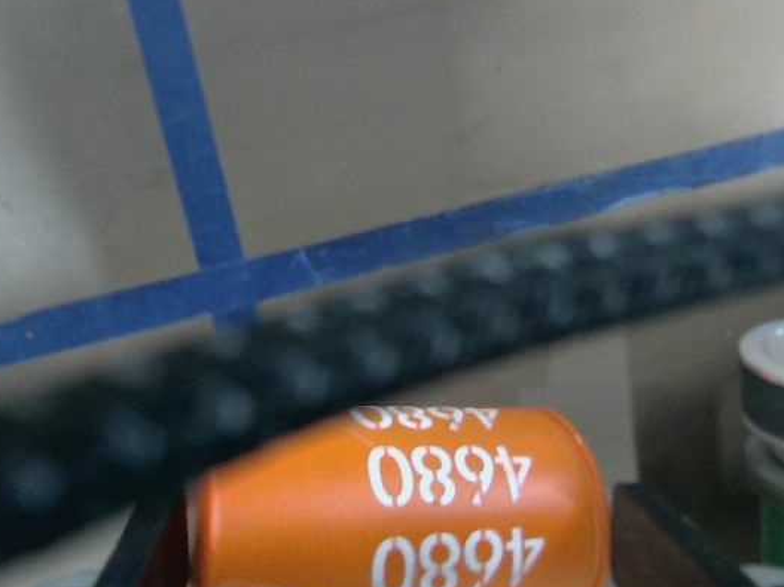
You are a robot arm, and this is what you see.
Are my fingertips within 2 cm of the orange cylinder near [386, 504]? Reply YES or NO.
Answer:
NO
